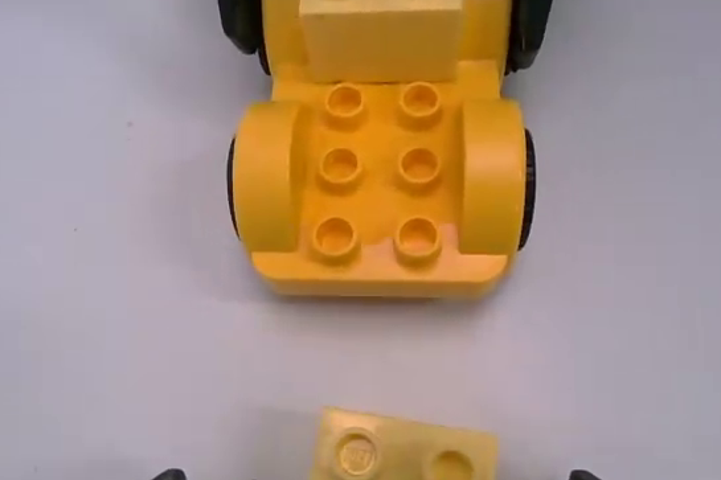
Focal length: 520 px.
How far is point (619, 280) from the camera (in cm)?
12.0
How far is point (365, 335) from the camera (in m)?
0.119
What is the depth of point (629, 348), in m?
0.115
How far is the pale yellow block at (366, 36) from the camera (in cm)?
10.6
